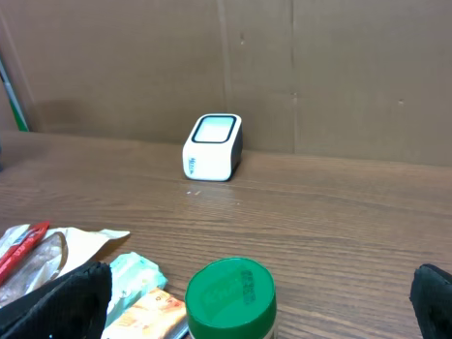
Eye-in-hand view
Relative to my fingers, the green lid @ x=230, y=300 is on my left.
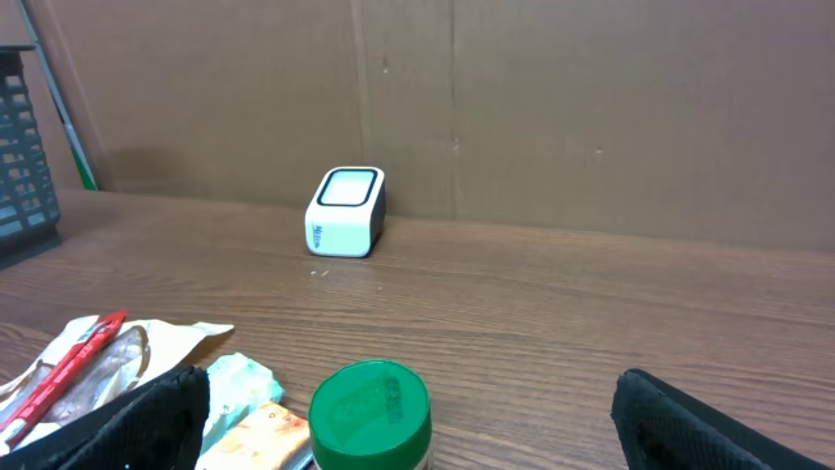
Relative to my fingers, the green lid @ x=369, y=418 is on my left.
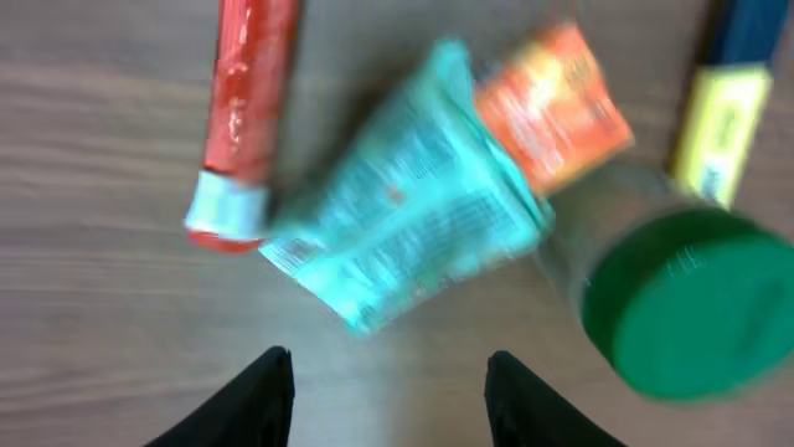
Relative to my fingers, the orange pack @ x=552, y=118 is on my right.
